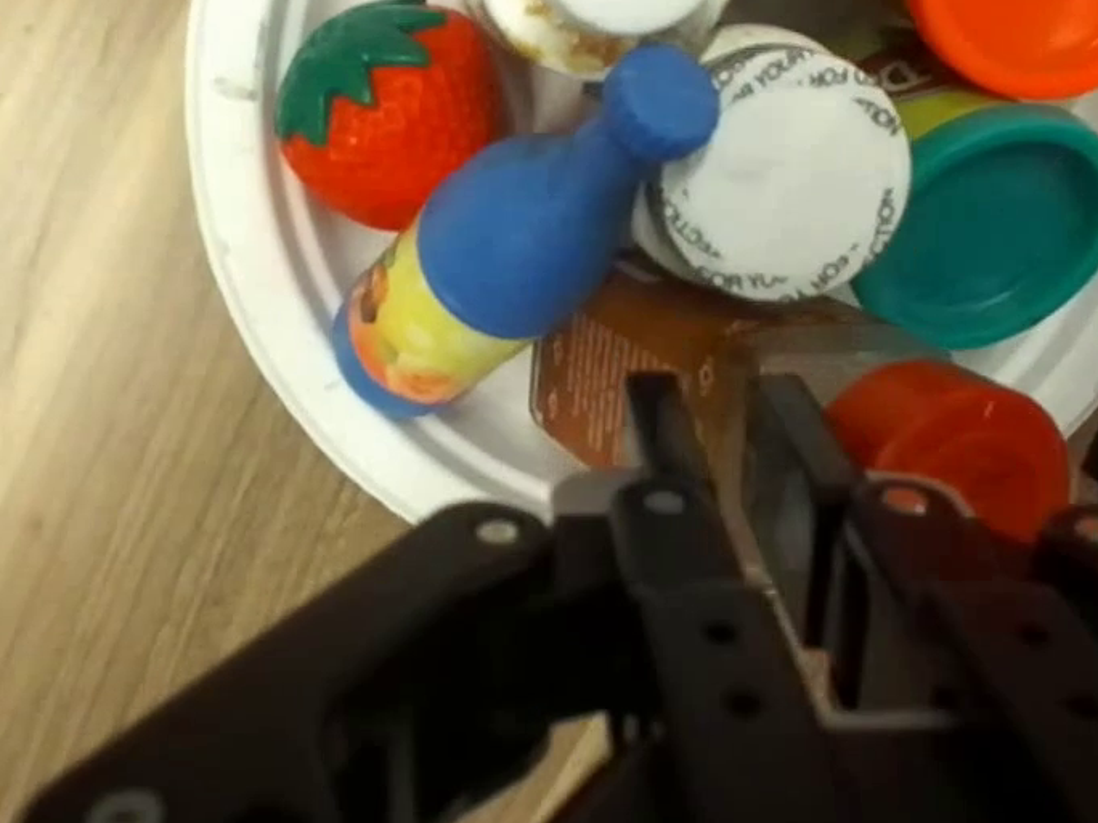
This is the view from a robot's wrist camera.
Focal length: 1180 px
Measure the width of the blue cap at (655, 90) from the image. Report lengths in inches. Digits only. 0.6
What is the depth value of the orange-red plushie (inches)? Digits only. 8.4
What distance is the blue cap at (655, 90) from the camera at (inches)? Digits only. 6.2
